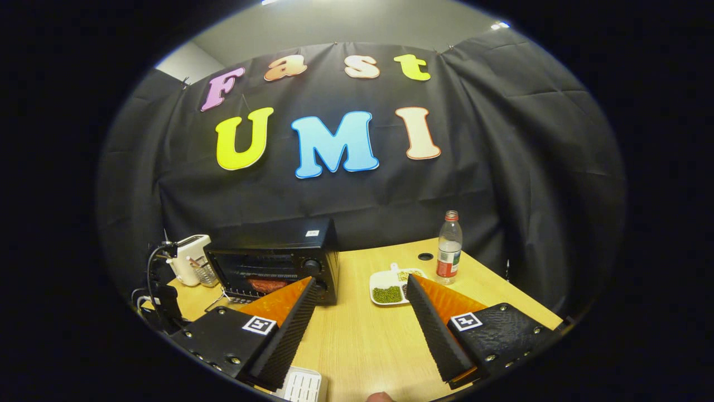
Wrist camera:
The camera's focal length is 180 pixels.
Ranking the food @ (266, 285) and the spot at (310, 153) by depth, the farther comes out as the spot at (310, 153).
Given the spot at (372, 81) and the spot at (258, 317), the farther one from the lens is the spot at (372, 81).
Measured from the camera, the closer of the spot at (343, 317) and the spot at (324, 167) is the spot at (343, 317).
From the viewpoint of this photo, the spot at (418, 209) is 0.709 m away.
The distance between the camera and the spot at (487, 161) comes out to 0.689 m.
The spot at (343, 317) and the food @ (266, 285) are 0.194 m apart.
